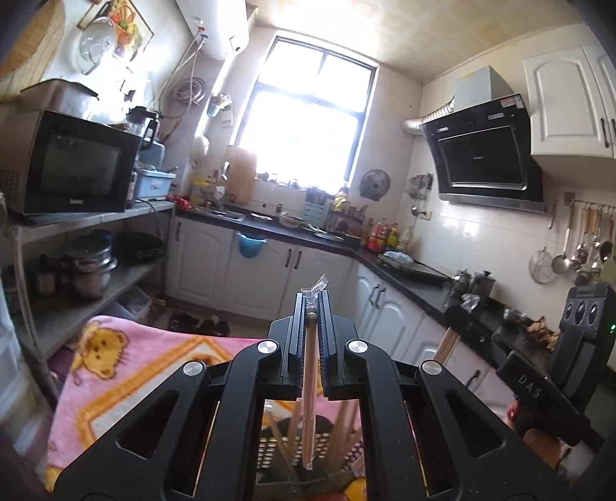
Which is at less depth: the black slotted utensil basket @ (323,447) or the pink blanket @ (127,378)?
the black slotted utensil basket
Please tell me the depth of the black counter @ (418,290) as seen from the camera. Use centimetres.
It's roughly 99.7 centimetres from the lens.
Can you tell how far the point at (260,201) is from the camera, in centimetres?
It's about 201.3 centimetres away.
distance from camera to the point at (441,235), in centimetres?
Roughly 155.7 centimetres.
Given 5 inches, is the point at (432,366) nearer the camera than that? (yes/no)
yes
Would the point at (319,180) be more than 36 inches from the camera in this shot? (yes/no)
yes
